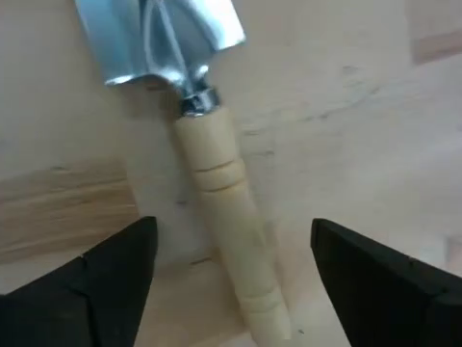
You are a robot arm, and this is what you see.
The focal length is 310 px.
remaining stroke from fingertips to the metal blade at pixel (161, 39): 0.014 metres
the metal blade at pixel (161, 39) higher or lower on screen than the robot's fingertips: higher
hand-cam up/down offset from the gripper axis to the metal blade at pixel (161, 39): up 0.063 metres
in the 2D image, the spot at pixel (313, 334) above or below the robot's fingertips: below
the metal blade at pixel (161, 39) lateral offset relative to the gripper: left 0.025 metres
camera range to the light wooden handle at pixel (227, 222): 0.114 metres
